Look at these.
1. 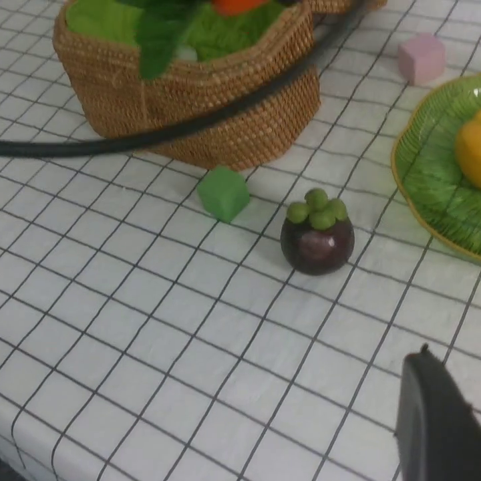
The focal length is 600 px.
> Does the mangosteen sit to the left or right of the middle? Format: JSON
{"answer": "right"}
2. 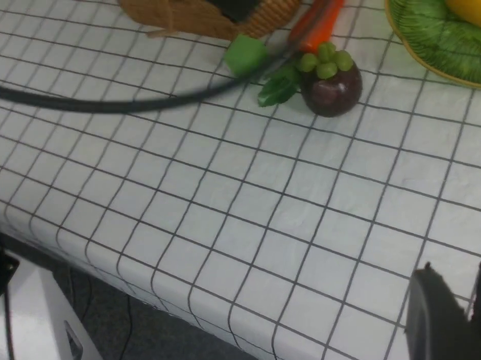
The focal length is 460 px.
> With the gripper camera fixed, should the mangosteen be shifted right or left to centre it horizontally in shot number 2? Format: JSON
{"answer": "left"}
